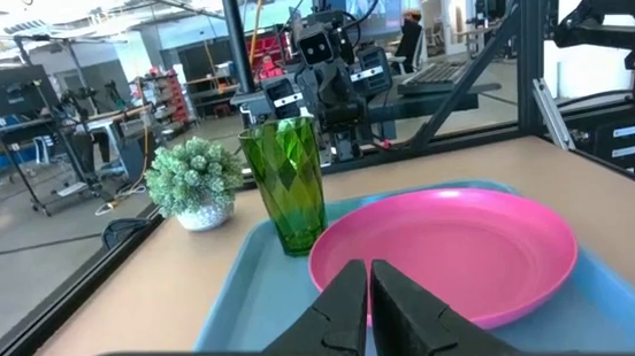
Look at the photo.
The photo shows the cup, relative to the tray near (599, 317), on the left.
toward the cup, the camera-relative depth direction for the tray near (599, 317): farther
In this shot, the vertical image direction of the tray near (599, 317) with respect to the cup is down.
